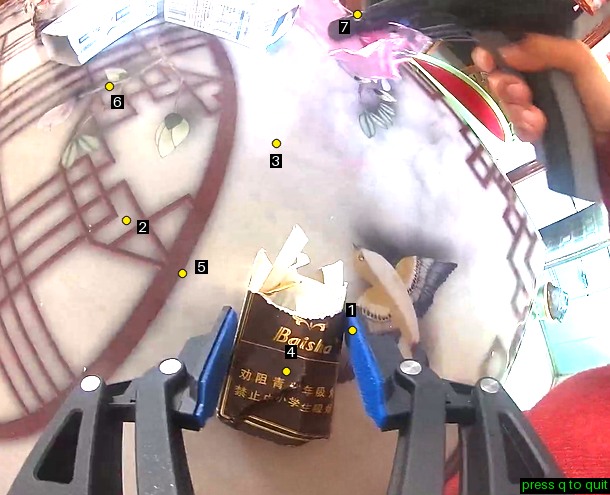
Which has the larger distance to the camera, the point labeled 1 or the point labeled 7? the point labeled 7
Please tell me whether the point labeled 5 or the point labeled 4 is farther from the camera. the point labeled 5
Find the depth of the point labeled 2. approximately 0.117 m
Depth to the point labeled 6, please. approximately 0.131 m
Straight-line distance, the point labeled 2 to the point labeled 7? approximately 0.202 m
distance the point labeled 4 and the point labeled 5 approximately 0.065 m
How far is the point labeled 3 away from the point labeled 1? approximately 0.118 m
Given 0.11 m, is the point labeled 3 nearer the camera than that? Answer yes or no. no
